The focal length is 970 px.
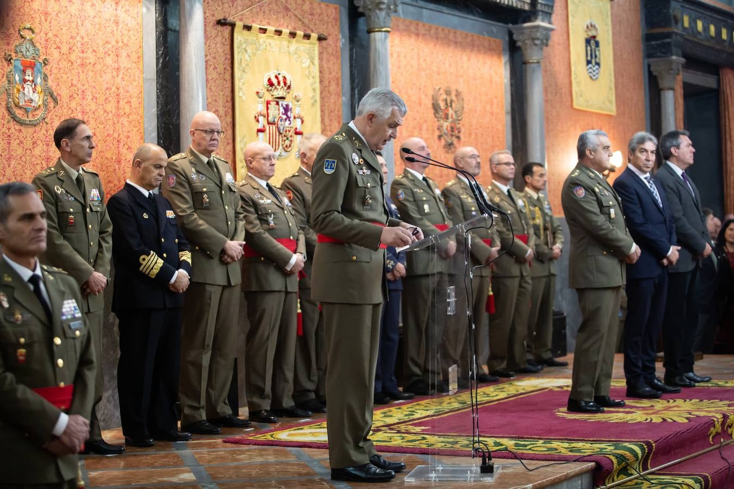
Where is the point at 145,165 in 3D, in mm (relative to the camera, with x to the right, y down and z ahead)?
(-1093, -387, 4793)

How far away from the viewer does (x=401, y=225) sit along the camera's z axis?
12.5ft

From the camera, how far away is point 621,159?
9750 millimetres

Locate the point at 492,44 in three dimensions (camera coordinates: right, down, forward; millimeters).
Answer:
(1121, -1796, 8719)

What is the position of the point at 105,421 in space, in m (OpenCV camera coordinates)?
(-1.42, 0.96, 5.29)

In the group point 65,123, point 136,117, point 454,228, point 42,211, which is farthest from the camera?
point 136,117

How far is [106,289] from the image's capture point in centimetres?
524

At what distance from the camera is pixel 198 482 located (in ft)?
12.2

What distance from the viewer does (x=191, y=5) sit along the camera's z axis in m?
5.82

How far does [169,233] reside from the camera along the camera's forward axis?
190 inches

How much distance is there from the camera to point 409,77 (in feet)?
25.7

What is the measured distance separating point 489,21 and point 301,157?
3.51 meters

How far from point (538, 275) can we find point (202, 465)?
4.10 meters

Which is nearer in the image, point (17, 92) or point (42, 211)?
point (42, 211)

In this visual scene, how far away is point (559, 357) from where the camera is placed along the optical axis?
8570 mm

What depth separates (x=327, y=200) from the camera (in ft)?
11.4

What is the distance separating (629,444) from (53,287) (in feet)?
8.57

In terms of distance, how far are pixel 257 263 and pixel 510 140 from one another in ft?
13.5

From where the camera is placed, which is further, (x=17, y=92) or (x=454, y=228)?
(x=17, y=92)

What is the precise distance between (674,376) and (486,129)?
3.28 m

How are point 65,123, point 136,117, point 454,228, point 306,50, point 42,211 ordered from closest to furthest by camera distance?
point 42,211, point 454,228, point 65,123, point 136,117, point 306,50

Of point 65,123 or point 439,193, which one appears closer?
point 65,123

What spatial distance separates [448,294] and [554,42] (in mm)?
6507
